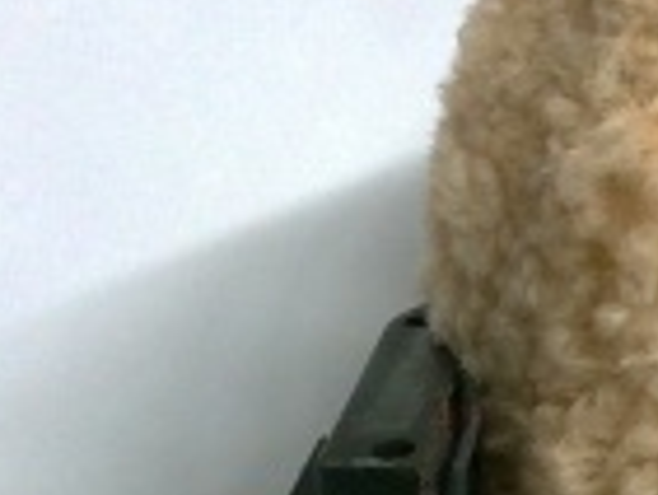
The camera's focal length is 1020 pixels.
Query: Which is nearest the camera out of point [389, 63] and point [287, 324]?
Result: Point [287, 324] sits closer.
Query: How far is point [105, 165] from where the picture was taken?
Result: Around 189 mm.
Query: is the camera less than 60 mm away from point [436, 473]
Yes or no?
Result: no
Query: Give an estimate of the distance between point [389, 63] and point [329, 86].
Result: About 15 mm, straight-line.
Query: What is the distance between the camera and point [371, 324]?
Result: I'd say 170 mm.
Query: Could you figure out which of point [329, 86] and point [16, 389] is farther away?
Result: My answer is point [329, 86].
